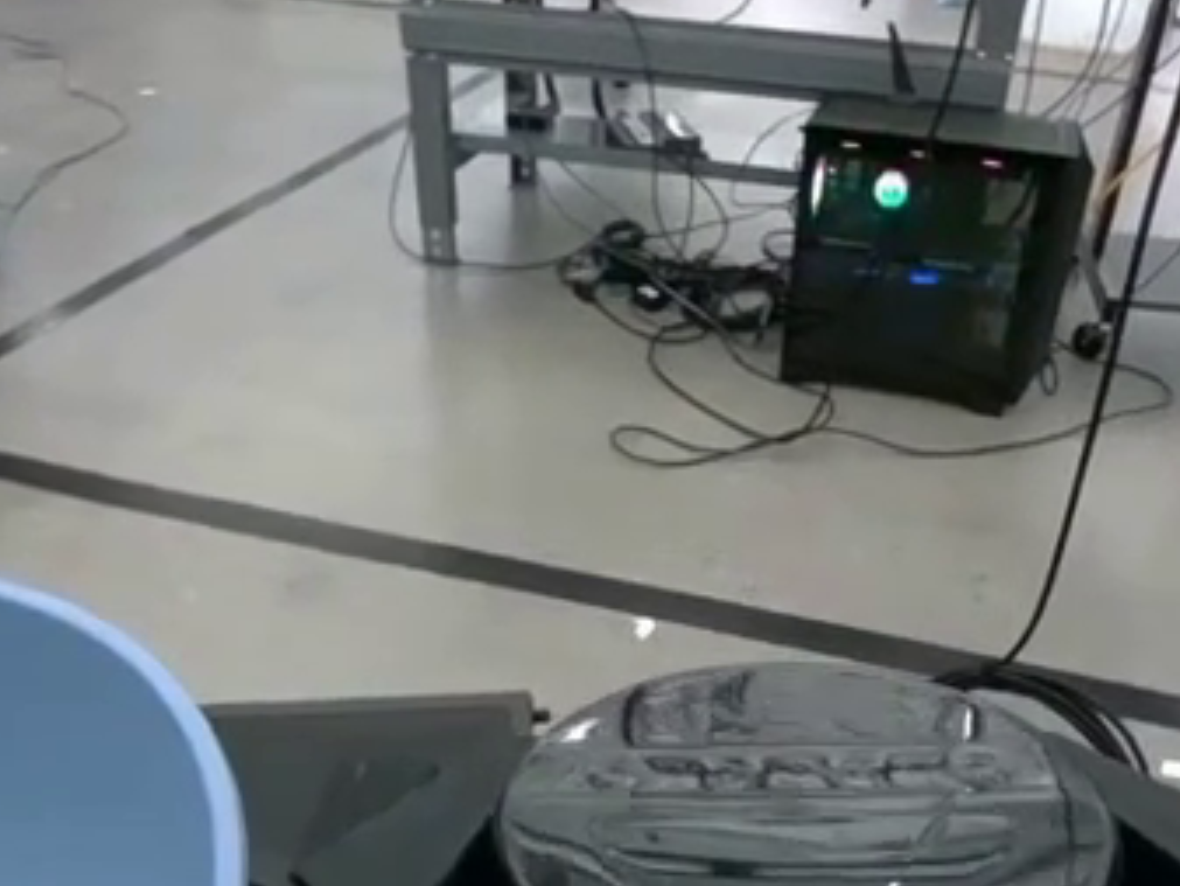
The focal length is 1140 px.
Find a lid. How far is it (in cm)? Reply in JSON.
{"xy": [803, 835], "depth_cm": 8.2}
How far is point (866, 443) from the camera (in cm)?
203.1
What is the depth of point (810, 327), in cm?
214.1
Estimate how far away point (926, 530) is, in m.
1.823
